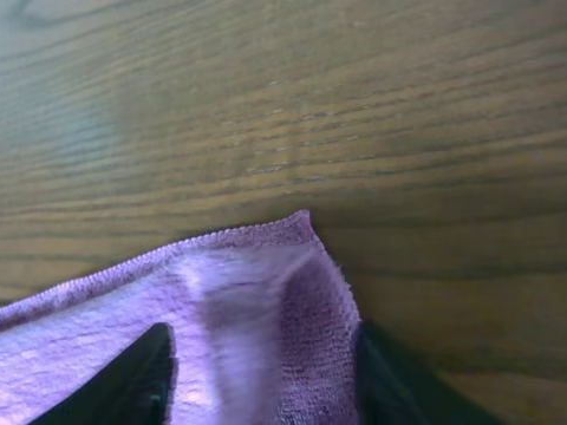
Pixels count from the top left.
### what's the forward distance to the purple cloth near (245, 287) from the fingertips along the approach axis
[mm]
I'd say 36 millimeters.

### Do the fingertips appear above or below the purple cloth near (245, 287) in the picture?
The fingertips appear below the purple cloth near (245, 287) in the picture.

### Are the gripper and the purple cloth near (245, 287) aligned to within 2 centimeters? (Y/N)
Y.

